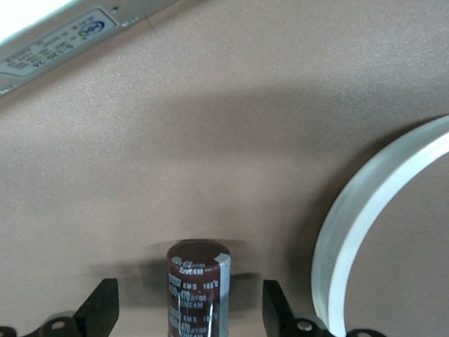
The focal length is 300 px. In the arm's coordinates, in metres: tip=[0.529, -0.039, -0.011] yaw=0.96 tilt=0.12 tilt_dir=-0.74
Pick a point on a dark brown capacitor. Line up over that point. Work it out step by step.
Dark brown capacitor: at (197, 296)
Going straight down, the gripper lands at: (189, 300)
Offset right in the image ~ 0.005 m
Offset up in the image ~ 0.022 m
Image right, in the arm's axes = (cos(yaw), sin(yaw)) = (cos(0.96), sin(0.96)) = (0.574, 0.819)
Image up, in the arm's axes = (-sin(yaw), cos(yaw)) = (-0.819, 0.574)
Move = offset right * image right + offset up * image up = 0.005 * (0.574, 0.819) + 0.022 * (-0.819, 0.574) = (-0.015, 0.017) m
Goal = tip + move = (0.529, -0.039) + (-0.015, 0.017) = (0.514, -0.022) m
Length of the move = sqrt((-0.015)**2 + 0.017**2) = 0.023 m
Lined up before moving (within 0.02 m)? 0.023 >= 0.02, so no
